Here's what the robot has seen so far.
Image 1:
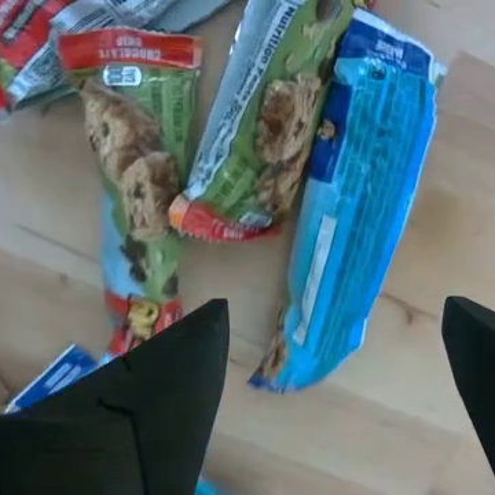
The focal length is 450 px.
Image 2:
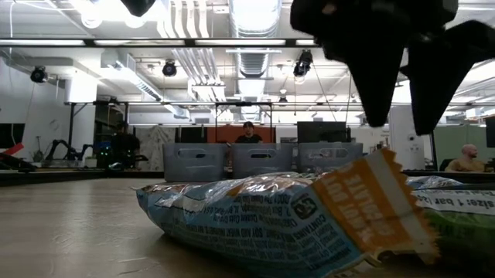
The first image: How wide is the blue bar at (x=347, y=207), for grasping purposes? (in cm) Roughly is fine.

3 cm

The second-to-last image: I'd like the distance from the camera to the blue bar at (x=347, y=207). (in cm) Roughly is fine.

14 cm

